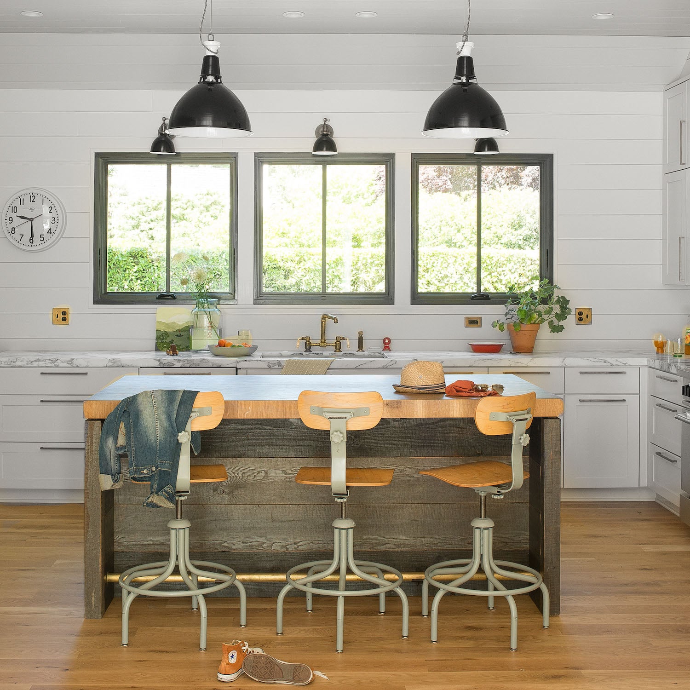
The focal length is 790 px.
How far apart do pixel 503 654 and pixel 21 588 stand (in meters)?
2.18

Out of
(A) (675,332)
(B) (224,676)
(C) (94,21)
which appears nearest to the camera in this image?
(B) (224,676)

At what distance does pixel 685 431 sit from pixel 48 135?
4692 mm

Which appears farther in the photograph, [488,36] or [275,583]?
[488,36]

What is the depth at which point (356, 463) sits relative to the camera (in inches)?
138

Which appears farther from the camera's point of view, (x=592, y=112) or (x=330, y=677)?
(x=592, y=112)

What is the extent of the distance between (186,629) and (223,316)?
2.89 m

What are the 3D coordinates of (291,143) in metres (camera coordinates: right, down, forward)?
(-0.39, -1.45, 5.70)

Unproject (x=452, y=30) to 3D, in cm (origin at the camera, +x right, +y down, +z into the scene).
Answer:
(69, -202, 508)

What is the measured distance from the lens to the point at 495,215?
5832 mm

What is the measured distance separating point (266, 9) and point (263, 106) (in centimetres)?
102

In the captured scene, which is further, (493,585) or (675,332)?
(675,332)

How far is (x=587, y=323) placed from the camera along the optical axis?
5809mm

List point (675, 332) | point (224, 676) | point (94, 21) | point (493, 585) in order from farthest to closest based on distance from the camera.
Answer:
point (675, 332) → point (94, 21) → point (493, 585) → point (224, 676)

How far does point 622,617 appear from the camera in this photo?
10.9 feet

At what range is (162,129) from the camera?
5547 millimetres

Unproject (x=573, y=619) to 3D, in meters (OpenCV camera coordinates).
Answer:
(0.96, 1.15, 3.31)

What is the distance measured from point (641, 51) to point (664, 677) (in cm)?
410

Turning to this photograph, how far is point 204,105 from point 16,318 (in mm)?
3025

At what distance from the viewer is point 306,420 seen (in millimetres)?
3006

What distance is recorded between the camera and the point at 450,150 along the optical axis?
18.9 ft

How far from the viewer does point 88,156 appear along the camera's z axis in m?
5.67

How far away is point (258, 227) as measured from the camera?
5.75 meters
